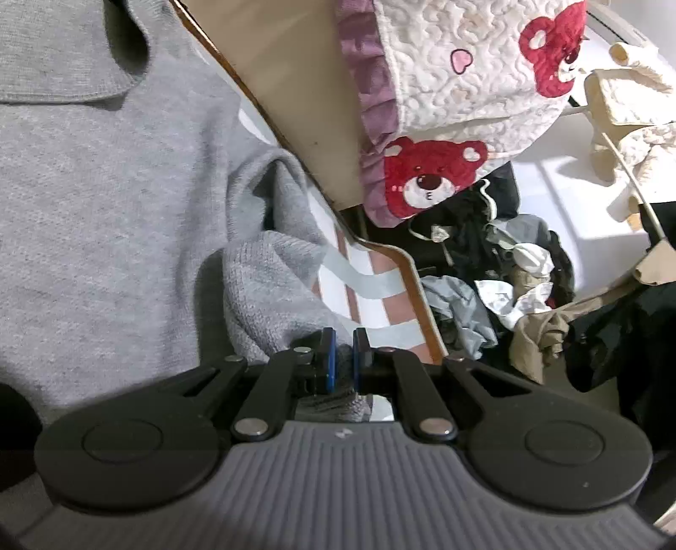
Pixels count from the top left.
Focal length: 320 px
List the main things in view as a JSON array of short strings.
["grey knitted garment", "white quilted cloth with red bears and purple ruffle", "striped surface with brown edge", "pile of mixed clothes", "black gripper"]
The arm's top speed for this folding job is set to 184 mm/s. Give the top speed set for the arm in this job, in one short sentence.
The arm's top speed is set to 184 mm/s.
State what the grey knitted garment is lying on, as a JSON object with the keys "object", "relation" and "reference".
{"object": "grey knitted garment", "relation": "on", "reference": "striped surface with brown edge"}
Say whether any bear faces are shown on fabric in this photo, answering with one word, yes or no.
Yes
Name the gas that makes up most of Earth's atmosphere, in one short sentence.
Nitrogen makes up most of Earth's atmosphere.
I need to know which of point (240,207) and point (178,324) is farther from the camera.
Point (240,207).
